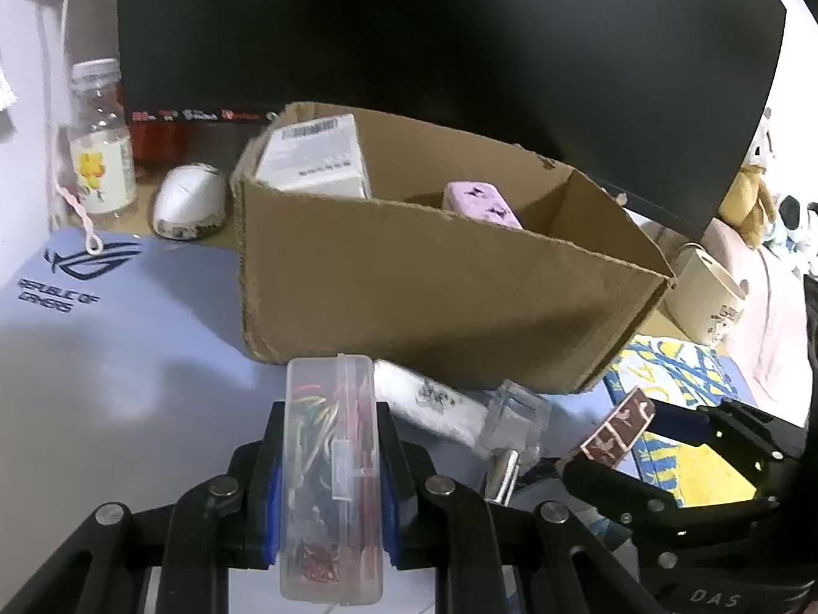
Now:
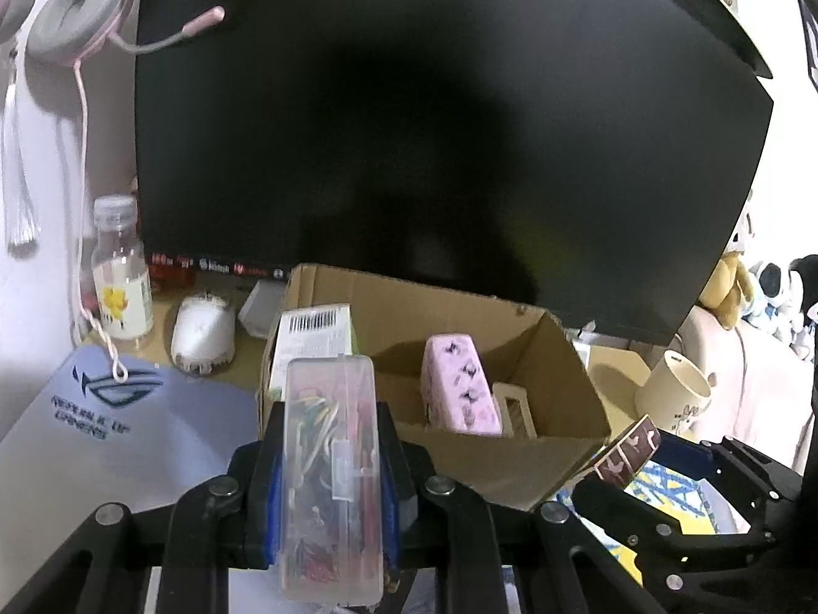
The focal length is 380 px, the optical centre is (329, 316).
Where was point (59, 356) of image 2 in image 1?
[32, 242]
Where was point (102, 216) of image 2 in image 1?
[80, 78]
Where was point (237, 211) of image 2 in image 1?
[226, 49]
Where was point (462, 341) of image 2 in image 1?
[485, 188]
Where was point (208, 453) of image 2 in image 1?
[188, 317]
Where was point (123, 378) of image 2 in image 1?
[97, 251]
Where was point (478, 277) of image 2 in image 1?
[498, 122]
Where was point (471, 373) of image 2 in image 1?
[501, 214]
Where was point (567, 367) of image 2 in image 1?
[612, 220]
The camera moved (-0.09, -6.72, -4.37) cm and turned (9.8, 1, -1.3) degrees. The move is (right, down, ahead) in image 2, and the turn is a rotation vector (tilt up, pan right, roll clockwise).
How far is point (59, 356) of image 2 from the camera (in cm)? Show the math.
Match in image 1: (32, 242)
Lens distortion: too large to triangulate
Estimated depth ≈ 33.7 cm
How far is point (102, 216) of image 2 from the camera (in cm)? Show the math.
Match in image 1: (80, 78)
Lens distortion: too large to triangulate
Estimated depth ≈ 27.0 cm
